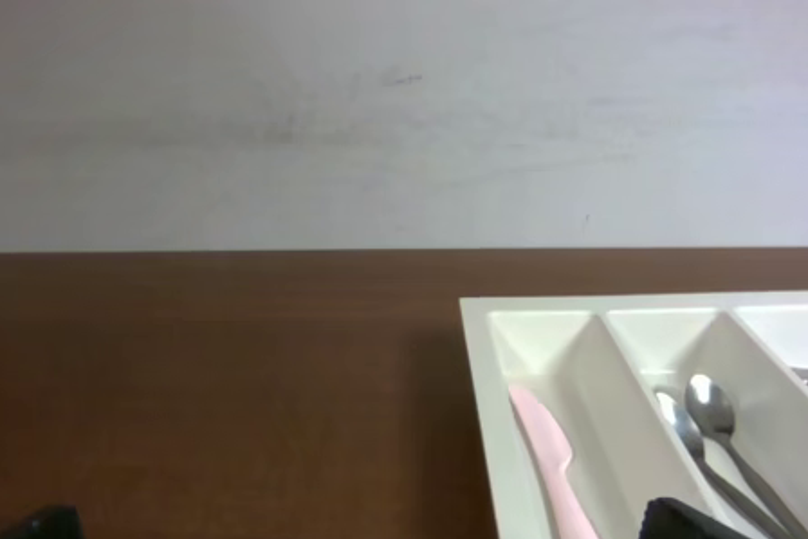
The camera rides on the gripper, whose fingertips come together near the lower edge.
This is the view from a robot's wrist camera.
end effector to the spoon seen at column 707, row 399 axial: 0.243 metres
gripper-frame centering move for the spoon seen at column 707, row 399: Right: 0.218 metres; down: 0.134 metres
